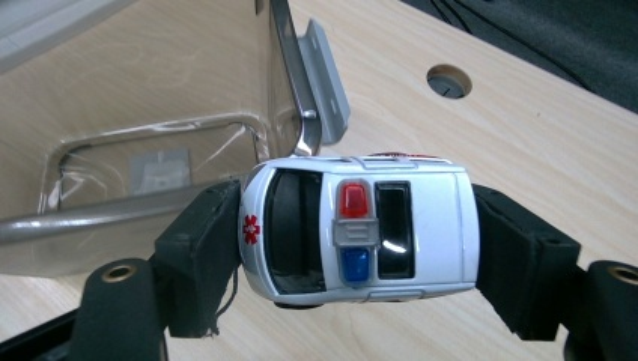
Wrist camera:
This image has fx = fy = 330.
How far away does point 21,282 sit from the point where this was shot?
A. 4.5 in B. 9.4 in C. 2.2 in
B

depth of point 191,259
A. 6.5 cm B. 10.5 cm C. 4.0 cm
A

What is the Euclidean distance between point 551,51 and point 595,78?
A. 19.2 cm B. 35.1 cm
A

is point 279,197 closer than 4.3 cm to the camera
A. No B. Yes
A

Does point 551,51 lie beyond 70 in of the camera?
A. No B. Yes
A

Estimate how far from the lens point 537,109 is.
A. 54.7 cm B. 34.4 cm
B

